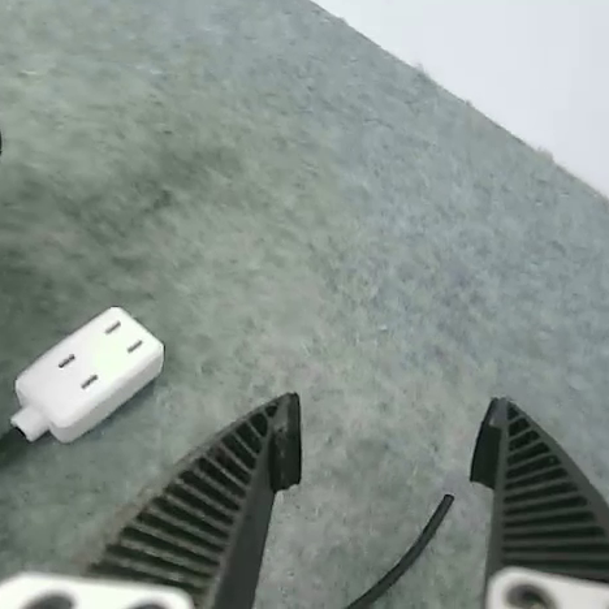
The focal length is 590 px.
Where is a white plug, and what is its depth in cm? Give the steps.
Location: (109, 358)
Edges: (56, 344), (110, 412)
Span in pixels = sqrt((110 - 56)**2 + (412 - 344)**2) = 87 px
Real span ~ 3.3 cm
Distance from the camera = focal length * real span / span in pixels = 590 * 3.3 / 87 = 22.4 cm
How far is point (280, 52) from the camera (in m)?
0.393
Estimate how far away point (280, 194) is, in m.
0.324
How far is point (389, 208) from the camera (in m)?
0.349
